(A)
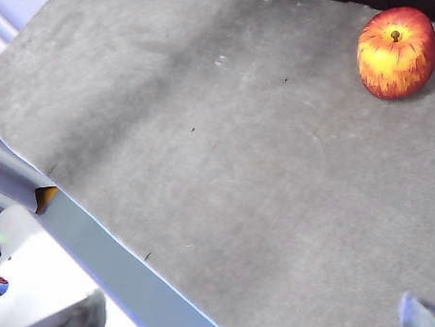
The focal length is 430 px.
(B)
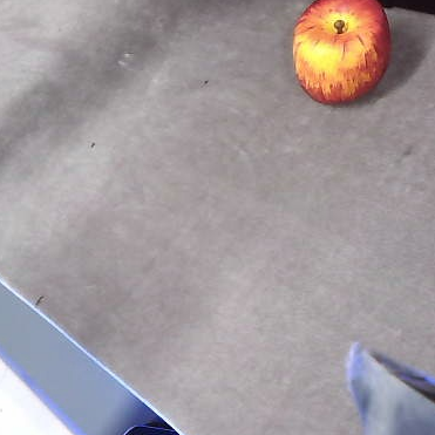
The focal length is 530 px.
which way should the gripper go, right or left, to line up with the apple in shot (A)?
right

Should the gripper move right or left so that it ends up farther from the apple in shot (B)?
left

